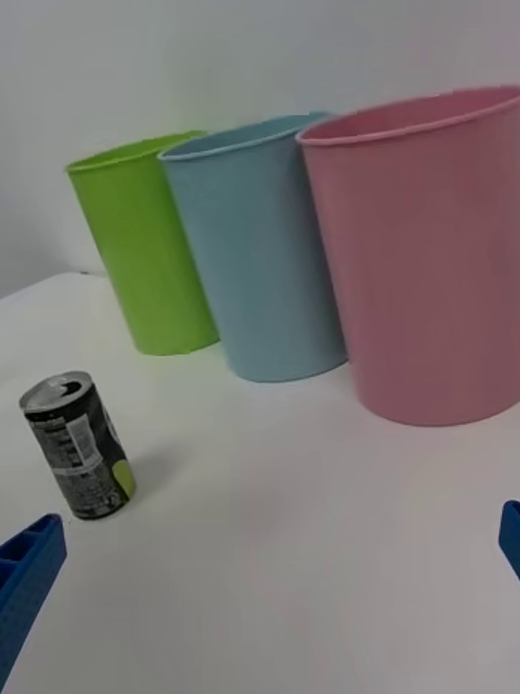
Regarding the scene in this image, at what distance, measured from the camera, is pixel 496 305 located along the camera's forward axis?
0.407 meters

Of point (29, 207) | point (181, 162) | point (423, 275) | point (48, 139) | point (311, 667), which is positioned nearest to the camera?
point (311, 667)

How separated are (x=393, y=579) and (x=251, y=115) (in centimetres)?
50.1

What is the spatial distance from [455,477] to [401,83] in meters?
0.338

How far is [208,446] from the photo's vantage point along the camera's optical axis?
0.499 m

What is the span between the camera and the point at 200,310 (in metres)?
0.665

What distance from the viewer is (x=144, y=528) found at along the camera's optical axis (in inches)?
16.63

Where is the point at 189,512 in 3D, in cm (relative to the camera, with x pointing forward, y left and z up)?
(42.8, 5.2, -12.0)

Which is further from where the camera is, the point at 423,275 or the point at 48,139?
the point at 48,139

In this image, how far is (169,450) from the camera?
506 mm

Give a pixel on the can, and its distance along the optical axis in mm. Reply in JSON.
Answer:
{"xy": [78, 446], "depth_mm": 415}

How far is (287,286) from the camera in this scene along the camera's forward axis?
1.710 feet

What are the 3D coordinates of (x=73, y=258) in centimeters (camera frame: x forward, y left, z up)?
(110.4, 34.4, 16.5)

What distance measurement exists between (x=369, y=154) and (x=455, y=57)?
17.7 centimetres

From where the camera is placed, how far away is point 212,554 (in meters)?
0.384

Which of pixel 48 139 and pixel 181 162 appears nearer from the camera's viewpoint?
pixel 181 162

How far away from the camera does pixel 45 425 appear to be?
15.97 inches

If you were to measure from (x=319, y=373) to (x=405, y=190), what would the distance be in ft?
0.770
